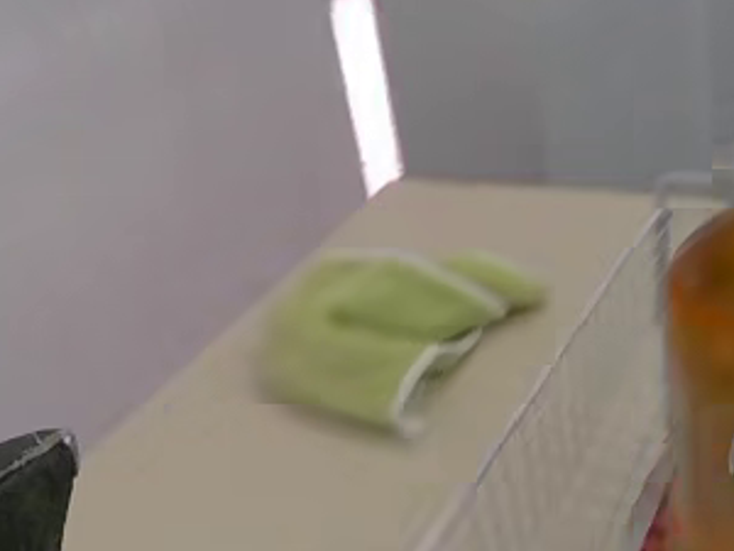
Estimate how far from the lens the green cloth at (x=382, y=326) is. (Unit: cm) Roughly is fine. 65 cm.
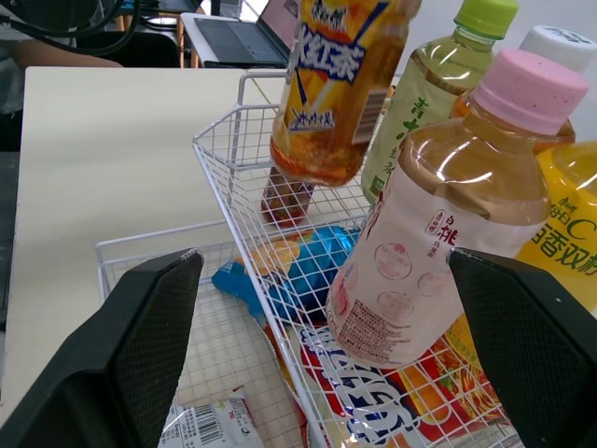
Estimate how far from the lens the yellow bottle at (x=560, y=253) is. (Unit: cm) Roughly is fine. 15 cm.
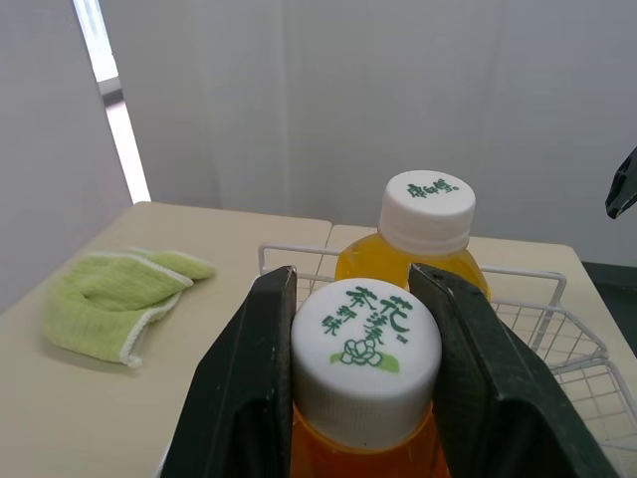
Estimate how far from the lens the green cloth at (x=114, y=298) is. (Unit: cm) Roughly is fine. 45 cm.
